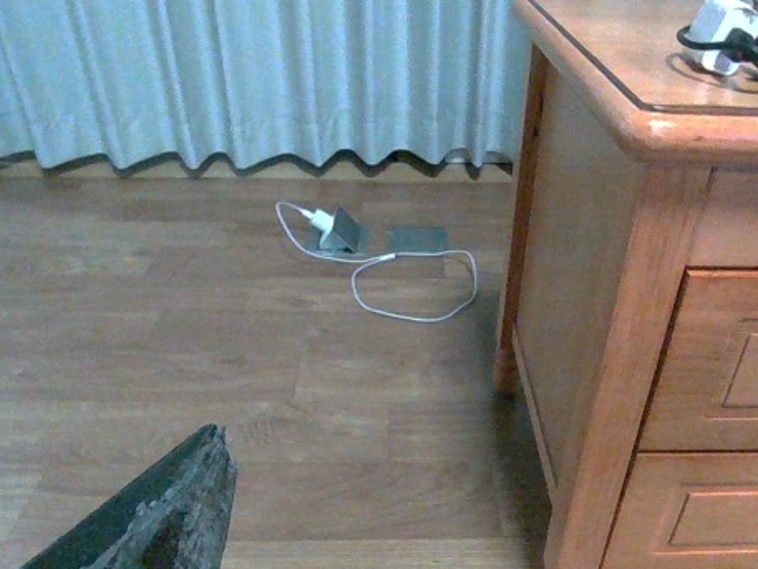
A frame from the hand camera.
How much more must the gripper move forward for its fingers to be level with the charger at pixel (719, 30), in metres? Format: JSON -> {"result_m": 0.332}
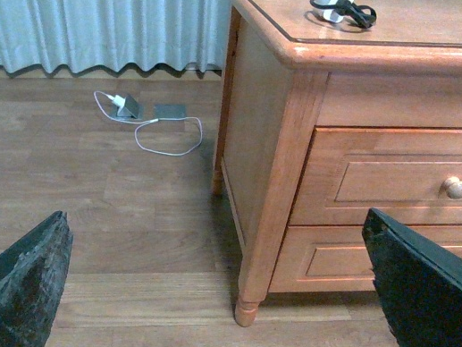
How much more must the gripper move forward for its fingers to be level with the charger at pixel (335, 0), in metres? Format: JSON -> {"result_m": 0.331}
